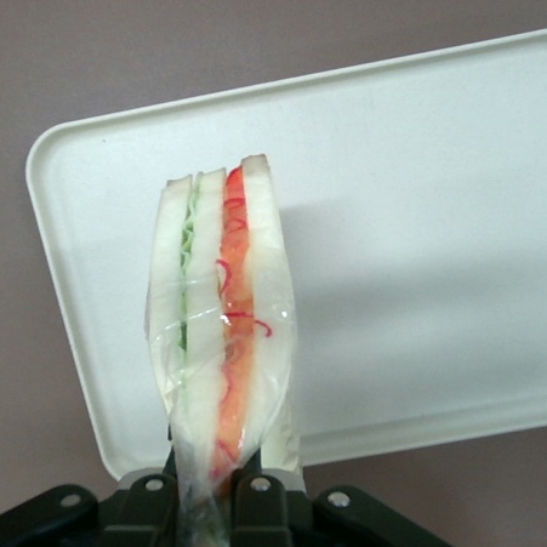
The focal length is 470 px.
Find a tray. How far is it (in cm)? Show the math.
Pixel: (448, 243)
Edge pixels: (309, 76), (381, 452)
Size in the image = √((381 - 309)² + (452 - 76)²) = 383 px
Real size ≈ 27.2 cm
Depth = focal length · real size / size in the image = 470 · 27.2 / 383 = 33.4 cm
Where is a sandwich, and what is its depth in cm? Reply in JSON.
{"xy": [223, 329], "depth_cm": 15.0}
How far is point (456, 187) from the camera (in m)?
0.32
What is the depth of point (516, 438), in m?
0.35
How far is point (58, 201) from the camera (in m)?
0.32
